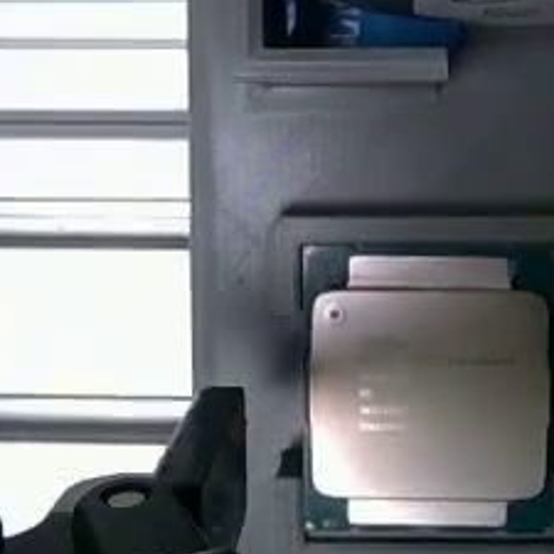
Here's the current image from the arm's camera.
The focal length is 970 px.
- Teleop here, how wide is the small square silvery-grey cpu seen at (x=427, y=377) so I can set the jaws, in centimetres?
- About 4.2 centimetres.
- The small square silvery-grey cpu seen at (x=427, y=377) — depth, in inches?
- About 6.7 inches.
